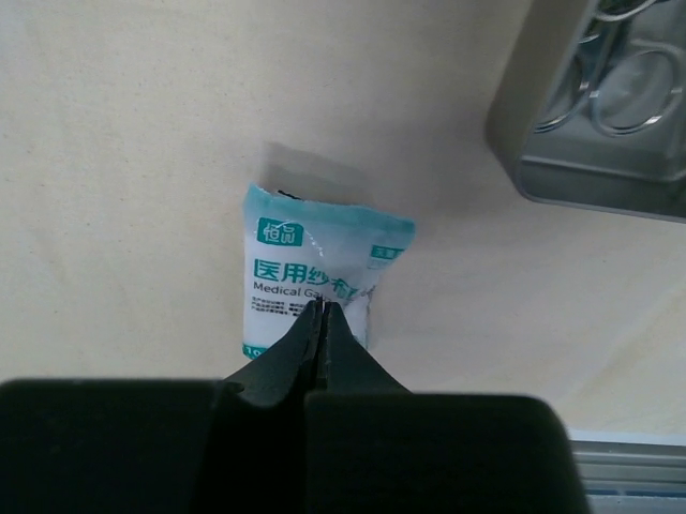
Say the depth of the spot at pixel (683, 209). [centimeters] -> 14.0 centimeters
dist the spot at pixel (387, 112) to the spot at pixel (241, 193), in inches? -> 2.3 inches
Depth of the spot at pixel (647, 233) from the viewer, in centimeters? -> 17.2 centimeters
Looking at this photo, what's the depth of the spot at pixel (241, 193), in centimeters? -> 15.3 centimeters
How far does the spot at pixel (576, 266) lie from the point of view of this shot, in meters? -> 0.182 meters
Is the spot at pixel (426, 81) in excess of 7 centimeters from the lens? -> yes
